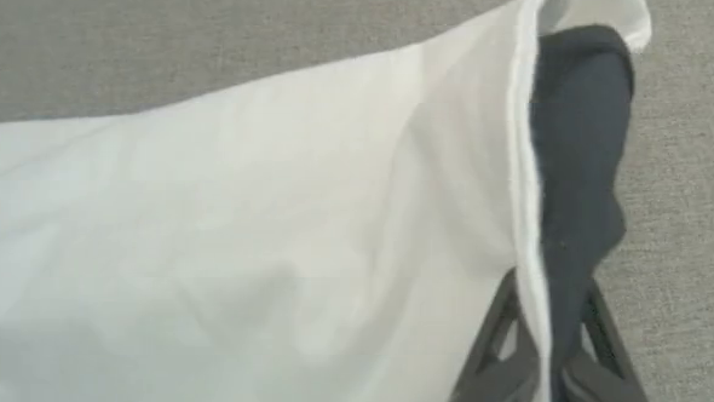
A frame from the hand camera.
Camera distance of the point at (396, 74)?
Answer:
20 centimetres
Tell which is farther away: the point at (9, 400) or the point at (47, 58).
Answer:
The point at (47, 58)
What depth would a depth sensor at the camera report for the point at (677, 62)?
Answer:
20 centimetres
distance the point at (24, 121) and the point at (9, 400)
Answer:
11 centimetres
